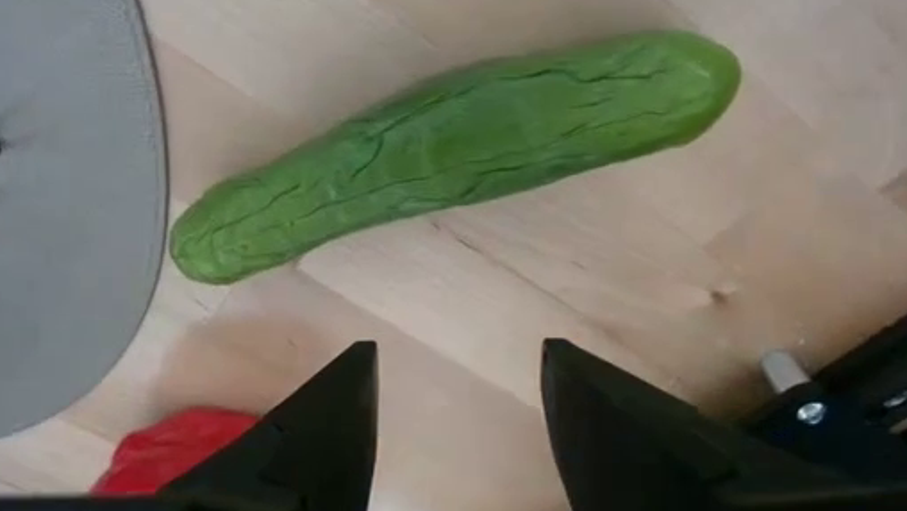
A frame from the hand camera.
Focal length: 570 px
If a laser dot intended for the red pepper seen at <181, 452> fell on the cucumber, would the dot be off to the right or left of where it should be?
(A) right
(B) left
(A)
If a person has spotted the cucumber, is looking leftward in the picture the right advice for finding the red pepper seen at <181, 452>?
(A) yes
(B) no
(A)
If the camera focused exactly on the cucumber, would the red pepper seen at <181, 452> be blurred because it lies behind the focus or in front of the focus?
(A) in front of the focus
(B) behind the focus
(B)
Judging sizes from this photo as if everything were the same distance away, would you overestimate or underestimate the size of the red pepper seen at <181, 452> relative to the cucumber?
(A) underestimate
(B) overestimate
(A)
